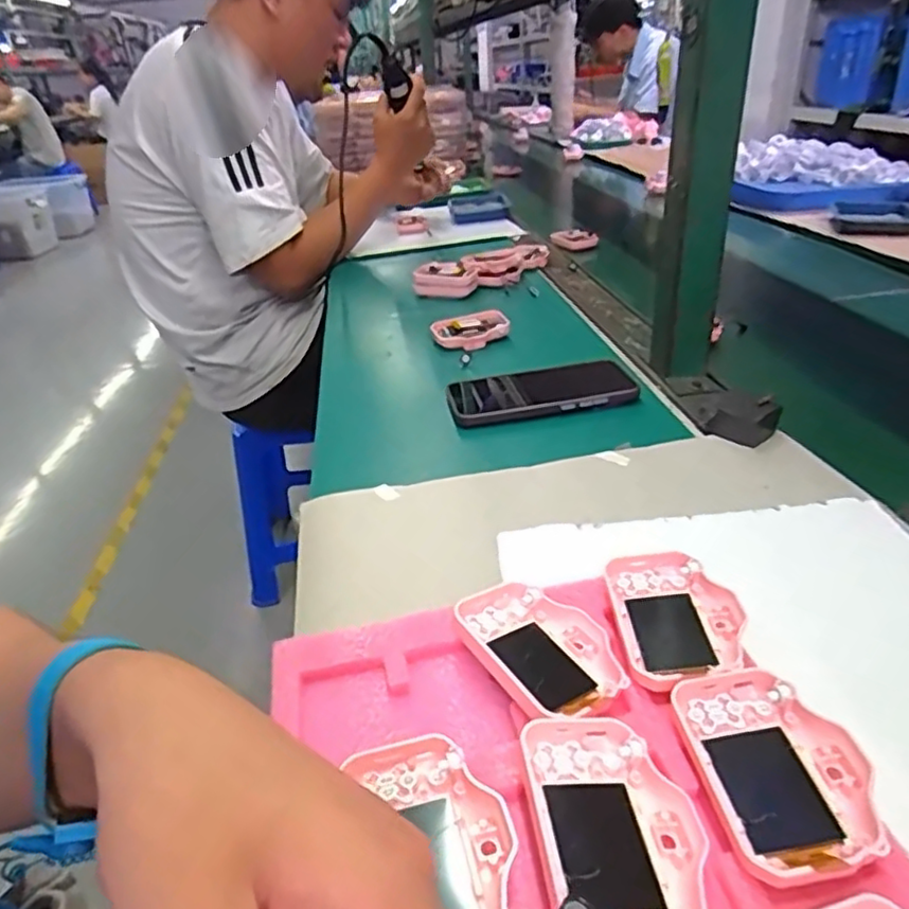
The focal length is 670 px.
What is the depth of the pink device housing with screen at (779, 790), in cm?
26.9
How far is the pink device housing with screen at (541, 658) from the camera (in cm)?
33.1
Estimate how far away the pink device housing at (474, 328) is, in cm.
74.9
